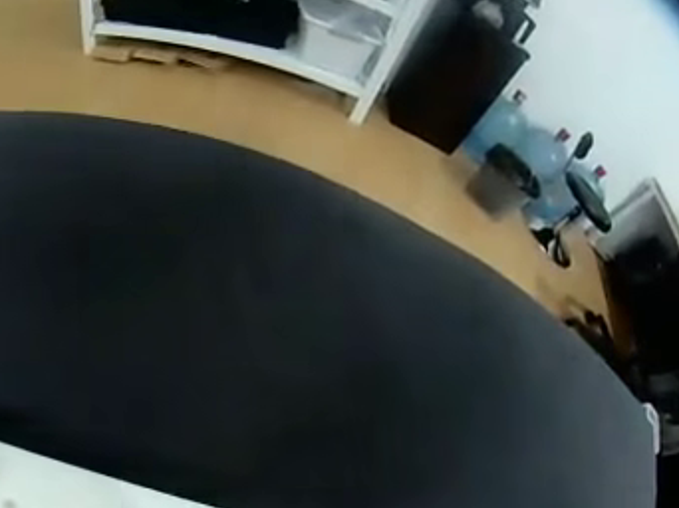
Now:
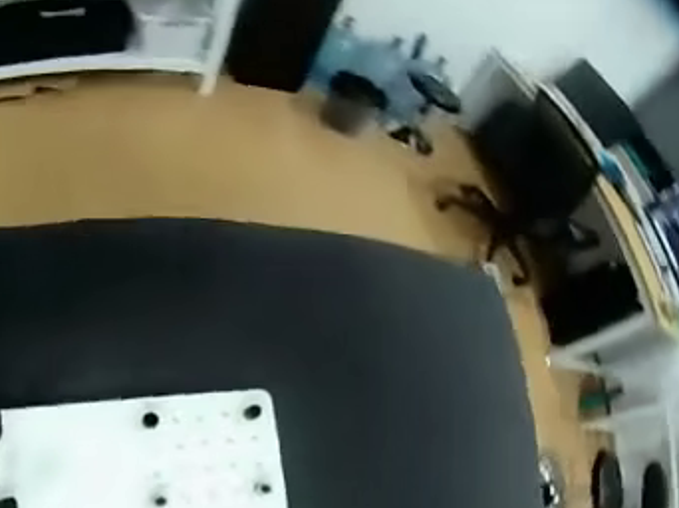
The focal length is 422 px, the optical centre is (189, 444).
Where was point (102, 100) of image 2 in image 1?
[245, 92]
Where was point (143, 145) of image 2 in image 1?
[272, 150]
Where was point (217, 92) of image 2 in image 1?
[367, 124]
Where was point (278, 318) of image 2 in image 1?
[338, 363]
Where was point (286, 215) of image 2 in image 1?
hidden
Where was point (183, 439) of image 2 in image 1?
out of view
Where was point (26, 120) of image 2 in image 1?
[160, 86]
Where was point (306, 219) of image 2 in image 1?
hidden
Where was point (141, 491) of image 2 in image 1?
out of view
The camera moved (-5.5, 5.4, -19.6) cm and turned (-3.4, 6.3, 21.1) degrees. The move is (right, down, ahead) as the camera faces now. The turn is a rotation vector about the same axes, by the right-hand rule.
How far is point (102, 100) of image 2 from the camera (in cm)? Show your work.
In image 1: (245, 92)
Lens distortion: too large to triangulate
Depth by eye: about 126.6 cm
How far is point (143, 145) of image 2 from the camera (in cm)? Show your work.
In image 1: (272, 150)
Lens distortion: too large to triangulate
Depth by eye: about 124.9 cm
